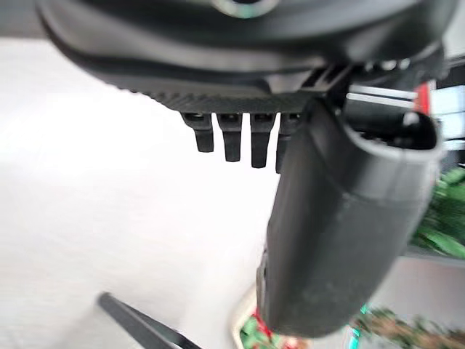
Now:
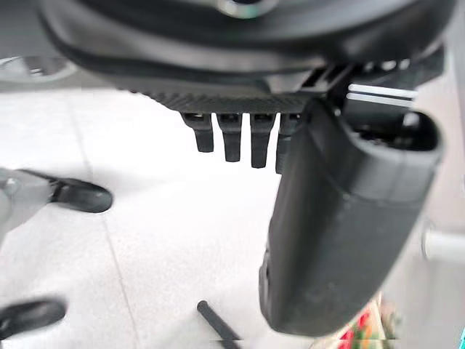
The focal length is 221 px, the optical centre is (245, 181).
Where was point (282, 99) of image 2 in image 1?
on the gripper
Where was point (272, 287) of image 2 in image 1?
on the gripper
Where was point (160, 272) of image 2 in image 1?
[21, 276]
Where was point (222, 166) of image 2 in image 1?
[104, 141]
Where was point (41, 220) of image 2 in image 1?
out of view
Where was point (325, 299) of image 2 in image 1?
on the gripper
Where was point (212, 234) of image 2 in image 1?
[97, 222]
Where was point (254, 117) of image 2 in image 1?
on the gripper
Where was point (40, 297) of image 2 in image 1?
out of view
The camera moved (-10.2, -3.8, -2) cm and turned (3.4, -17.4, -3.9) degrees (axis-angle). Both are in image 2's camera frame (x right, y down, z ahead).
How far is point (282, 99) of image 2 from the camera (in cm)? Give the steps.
Same point in image 1: it moves with the camera, so can't triangulate
Estimated depth ~ 7.5 cm
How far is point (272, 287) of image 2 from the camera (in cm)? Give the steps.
Same point in image 1: it moves with the camera, so can't triangulate
Estimated depth ~ 8.2 cm
